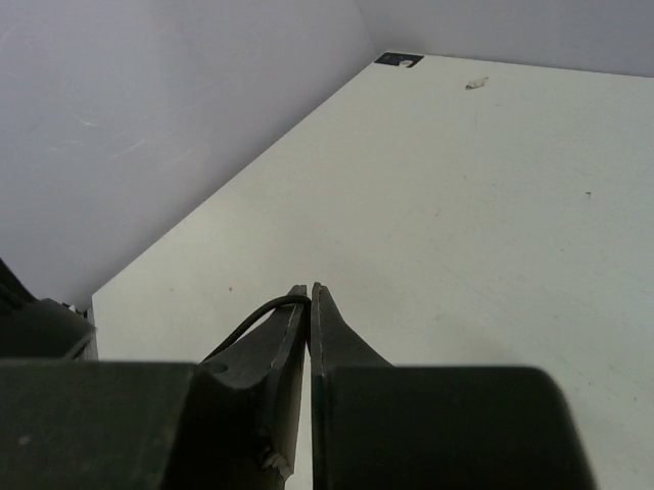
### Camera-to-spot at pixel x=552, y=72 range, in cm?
About 50cm.

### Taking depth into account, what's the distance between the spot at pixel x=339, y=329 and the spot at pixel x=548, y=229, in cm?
About 33cm.

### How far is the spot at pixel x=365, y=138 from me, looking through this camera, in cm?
About 60cm.

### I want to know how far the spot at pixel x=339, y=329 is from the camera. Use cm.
About 10cm.

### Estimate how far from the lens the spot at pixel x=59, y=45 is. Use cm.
About 54cm.

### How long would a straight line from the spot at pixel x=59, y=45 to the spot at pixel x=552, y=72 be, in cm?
About 65cm.

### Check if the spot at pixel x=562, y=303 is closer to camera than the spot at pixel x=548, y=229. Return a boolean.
True

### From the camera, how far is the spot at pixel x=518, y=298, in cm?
About 33cm.

